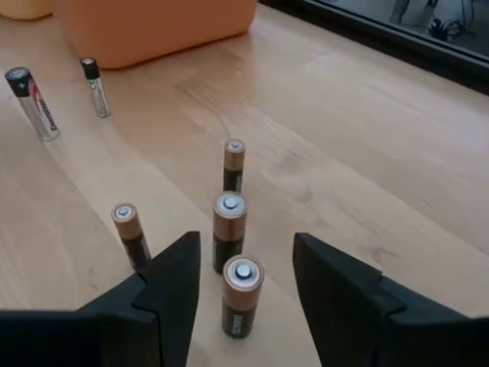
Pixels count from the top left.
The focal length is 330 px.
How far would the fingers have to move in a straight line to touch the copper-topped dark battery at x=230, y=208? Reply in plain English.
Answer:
I estimate 0.9 in.
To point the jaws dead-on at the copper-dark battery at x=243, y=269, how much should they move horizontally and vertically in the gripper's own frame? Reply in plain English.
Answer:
Jog 0.1 in left and 0.4 in down.
